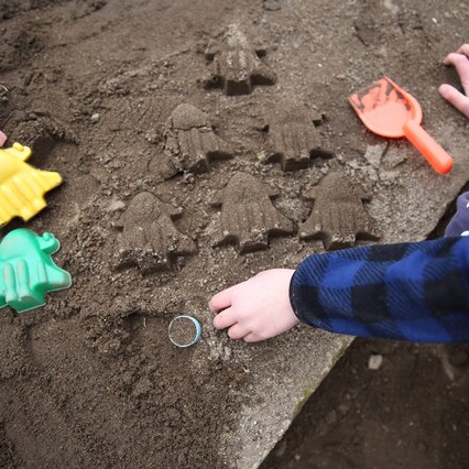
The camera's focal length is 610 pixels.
Give an estimate of the overall length of the orange plastic shovel. (in inches) Tell me briefly.

I'd put the orange plastic shovel at 6.1 inches.

Distance of the yellow plastic sand mold at pixel (10, 183) from the lens? (in inches) Tell me briefly.

Depth: 28.6 inches.

From this photo, how wide is the orange plastic shovel? (in inches) Tell me briefly.

Maybe 2.5 inches.

Please determine how far apart the yellow plastic sand mold at pixel (10, 183) and the green plastic sand mold at pixel (24, 271) are. (in inches) Tell me briefly.

Roughly 4.6 inches in a straight line.

